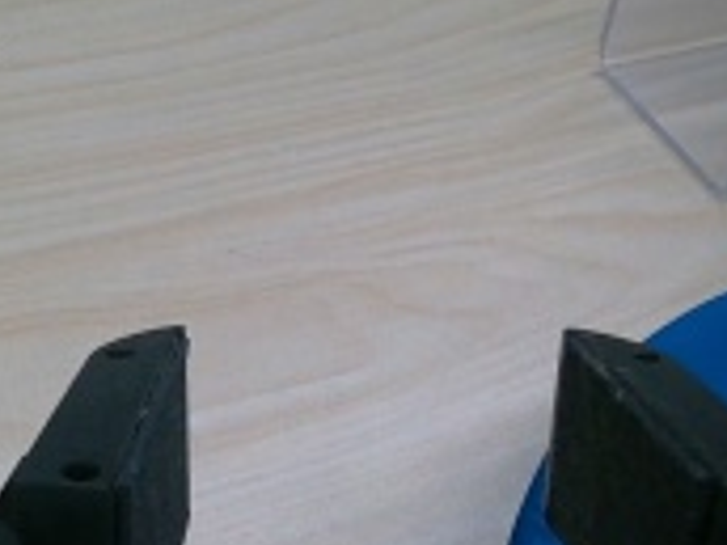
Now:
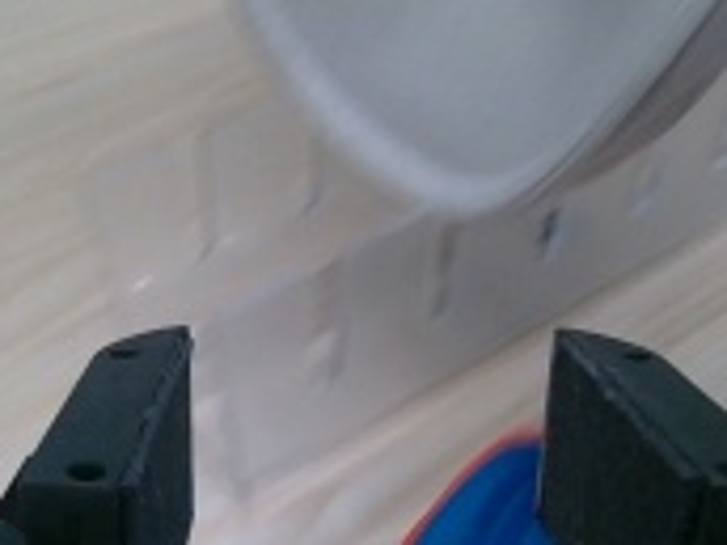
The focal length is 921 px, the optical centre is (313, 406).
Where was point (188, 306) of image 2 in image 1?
[673, 16]
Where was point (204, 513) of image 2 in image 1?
[678, 207]
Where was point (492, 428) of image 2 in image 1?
out of view
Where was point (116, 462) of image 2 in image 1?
on the gripper
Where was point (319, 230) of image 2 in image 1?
out of view
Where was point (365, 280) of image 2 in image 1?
out of view
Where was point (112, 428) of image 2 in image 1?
on the gripper
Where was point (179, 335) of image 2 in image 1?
on the gripper
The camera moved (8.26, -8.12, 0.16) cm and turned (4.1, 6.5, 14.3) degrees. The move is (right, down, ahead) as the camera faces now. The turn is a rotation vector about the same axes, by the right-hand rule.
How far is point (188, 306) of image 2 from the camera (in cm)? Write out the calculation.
In image 1: (673, 16)
Lens distortion: small
Without the rotation = (673, 16) rotated by (-4.1, -6.5, -14.3) degrees = (458, 42)
Shift in x = 458 - 188 = 270 px
Pixels from centre = 458 - 313 = 145 px
Depth = (focal length * move right - pixels from centre * move ahead) / shift = (921 * 8.26 - 145 * 0.16) / 270 = (7607.46 - 23.2) / 270 = 7584.26 / 270 = 28.1 cm
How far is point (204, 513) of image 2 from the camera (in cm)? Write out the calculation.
In image 1: (678, 207)
Lens distortion: small
Without the rotation = (678, 207) rotated by (-4.1, -6.5, -14.3) degrees = (510, 213)
Shift in x = 510 - 204 = 306 px
Pixels from centre = 510 - 313 = 197 px
Depth = (focal length * move right - pixels from centre * move ahead) / shift = (921 * 8.26 - 197 * 0.16) / 306 = (7607.46 - 31.52) / 306 = 7575.94 / 306 = 24.8 cm
